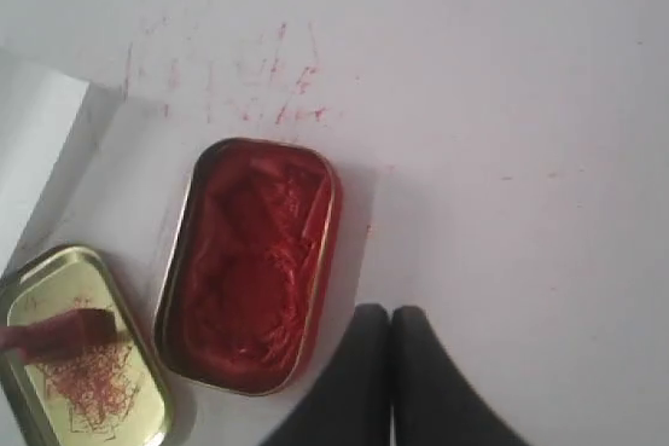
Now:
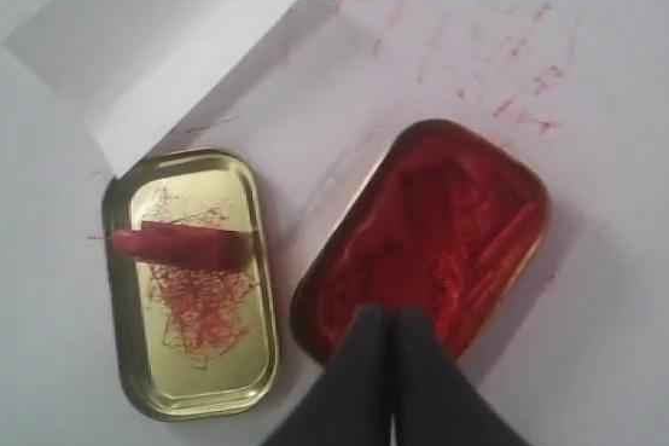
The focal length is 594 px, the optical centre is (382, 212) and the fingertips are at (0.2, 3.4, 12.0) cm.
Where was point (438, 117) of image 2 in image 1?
[223, 139]
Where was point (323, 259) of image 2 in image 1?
[174, 295]
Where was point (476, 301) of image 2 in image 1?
[311, 272]
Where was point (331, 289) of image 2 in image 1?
[193, 318]
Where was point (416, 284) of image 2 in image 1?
[259, 281]
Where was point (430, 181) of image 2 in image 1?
[243, 194]
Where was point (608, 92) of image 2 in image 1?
[355, 68]
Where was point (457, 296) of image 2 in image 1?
[292, 274]
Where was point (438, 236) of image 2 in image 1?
[265, 234]
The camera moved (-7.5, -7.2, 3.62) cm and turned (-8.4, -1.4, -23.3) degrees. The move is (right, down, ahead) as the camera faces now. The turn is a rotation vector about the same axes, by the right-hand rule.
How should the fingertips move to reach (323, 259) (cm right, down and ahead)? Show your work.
Same point in image 1: (174, 295)
Lens distortion: small
Corrected for the turn = (174, 295) rotated by (8.4, 1.4, 23.3) degrees = (191, 124)
Shift in y = 124 - 259 = -135 px
Pixels from centre = 124 - 212 = -88 px
Depth = (focal length * move down - pixels from centre * move ahead) / shift = (594 * (-7.2) - (-88) * 3.62) / (-135) = (-4276.8 - (-318.56)) / (-135) = -3958.24 / (-135) = 29.3 cm
Right of the camera = (x - centre x) * depth / focal length = (323 - 382) * 29.3 / 594 = -2.9 cm
Down from the camera = (y - centre y) * depth / focal length = (259 - 212) * 29.3 / 594 = 2.3 cm
From the fingertips = (right, down, depth) - fingertips = (-2.9, 2.3, 29.3) - (0.2, 3.4, 12.0) = (-3.1, -1.1, 17.3) cm
Between the fingers? no
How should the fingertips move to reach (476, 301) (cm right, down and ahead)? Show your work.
Same point in image 1: (311, 272)
Lens distortion: small
Corrected for the turn = (311, 272) rotated by (8.4, 1.4, 23.3) degrees = (325, 157)
Shift in x = 325 - 476 = -151 px
Pixels from centre = 325 - 382 = -57 px
Depth = (focal length * move right - pixels from centre * move ahead) / shift = (594 * (-7.5) - (-57) * 3.62) / (-151) = (-4455 - (-206.34)) / (-151) = -4248.66 / (-151) = 28.1 cm
Right of the camera = (x - centre x) * depth / focal length = (476 - 382) * 28.1 / 594 = 4.4 cm
Down from the camera = (y - centre y) * depth / focal length = (301 - 212) * 28.1 / 594 = 4.2 cm
From the fingertips = (right, down, depth) - fingertips = (4.4, 4.2, 28.1) - (0.2, 3.4, 12.0) = (4.2, 0.8, 16.1) cm
Between the fingers? no
